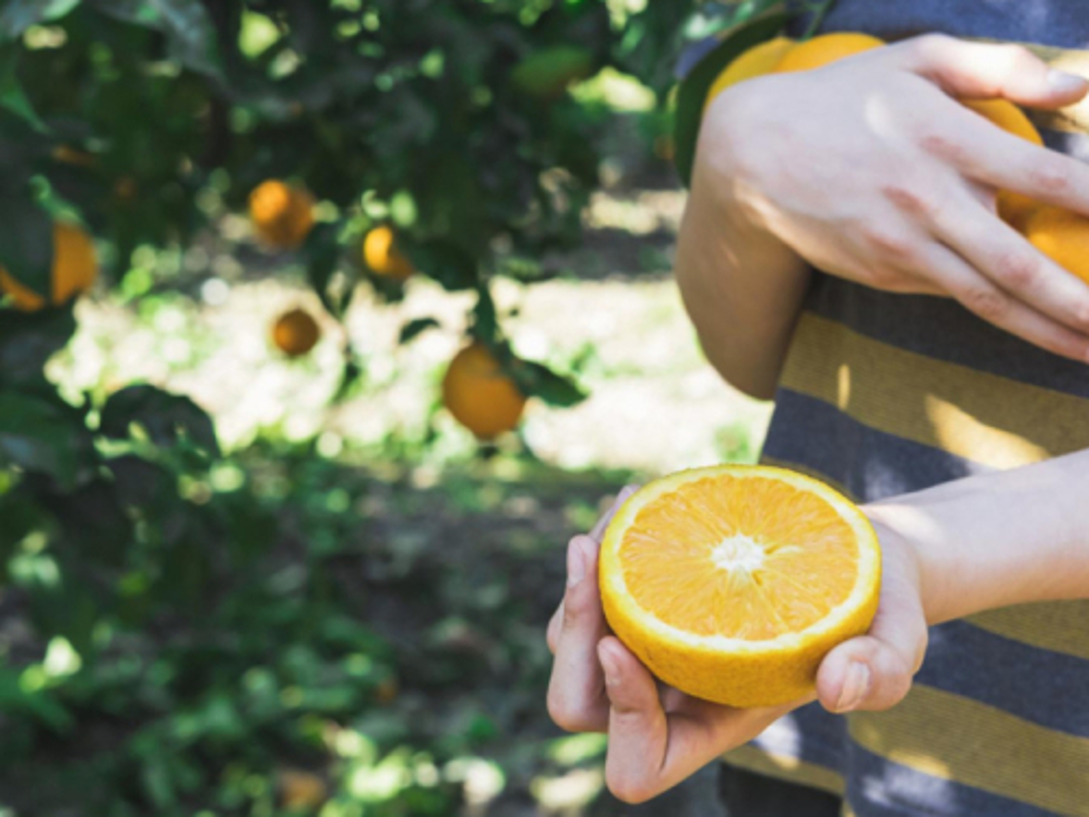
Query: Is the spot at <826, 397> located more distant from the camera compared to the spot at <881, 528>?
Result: yes
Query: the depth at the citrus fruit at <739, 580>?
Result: Seen from the camera, the citrus fruit at <739, 580> lies at a depth of 52.3 cm.
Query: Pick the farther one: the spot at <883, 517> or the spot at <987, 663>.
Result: Of the spot at <883, 517> and the spot at <987, 663>, the camera is farther from the spot at <987, 663>.
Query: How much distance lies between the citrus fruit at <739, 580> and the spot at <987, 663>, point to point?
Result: The real-world distance between the citrus fruit at <739, 580> and the spot at <987, 663> is approximately 12.9 cm.
